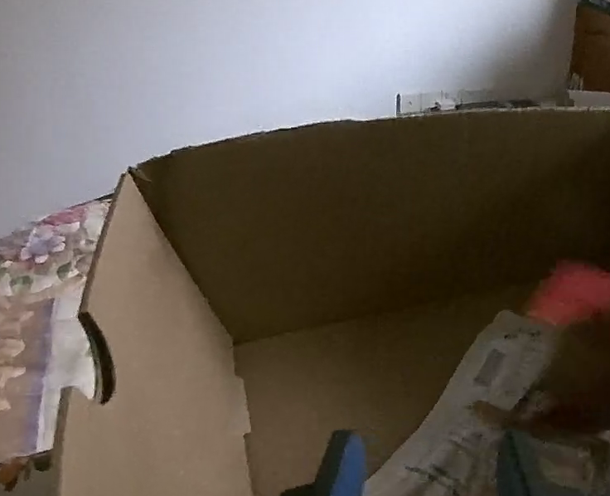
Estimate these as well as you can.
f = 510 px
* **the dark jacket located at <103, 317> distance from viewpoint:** Not in frame
* **brown cardboard box pixel:** <404, 232>
